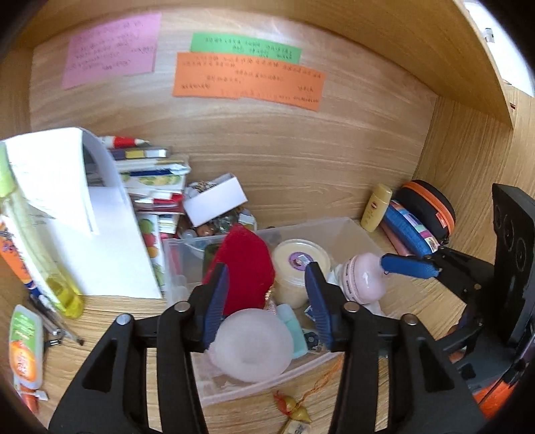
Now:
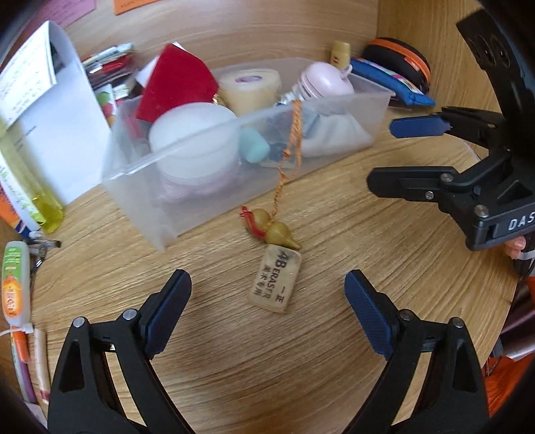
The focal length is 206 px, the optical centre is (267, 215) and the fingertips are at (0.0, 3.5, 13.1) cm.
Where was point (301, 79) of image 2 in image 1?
[347, 268]
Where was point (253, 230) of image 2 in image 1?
[281, 410]
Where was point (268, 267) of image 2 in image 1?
[290, 433]
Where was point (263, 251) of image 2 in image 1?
[285, 419]
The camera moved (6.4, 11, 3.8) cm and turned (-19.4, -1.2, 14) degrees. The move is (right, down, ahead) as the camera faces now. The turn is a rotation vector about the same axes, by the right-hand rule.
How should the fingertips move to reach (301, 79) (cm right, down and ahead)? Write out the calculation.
In image 1: (347, 268)
Lens distortion: too large to triangulate
Estimated depth ≈ 17.9 cm
Right of the camera ≈ 3.5 cm
Down from the camera ≈ -14.3 cm
From the fingertips = (right, down, depth) - fingertips = (3.5, -14.3, 17.9) - (0.0, 3.5, 13.1) = (3.5, -17.8, 4.8) cm
Between the fingers? no
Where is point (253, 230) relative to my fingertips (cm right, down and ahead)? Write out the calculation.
In image 1: (281, 410)
Lens distortion: too large to triangulate
Estimated depth ≈ 13.4 cm
Right of the camera = (x - centre x) * depth / focal length = (253 - 267) * 13.4 / 206 = -0.9 cm
Down from the camera = (y - centre y) * depth / focal length = (230 - 215) * 13.4 / 206 = 1.0 cm
From the fingertips = (right, down, depth) - fingertips = (-0.9, 1.0, 13.4) - (0.0, 3.5, 13.1) = (-0.9, -2.5, 0.3) cm
Between the fingers? no
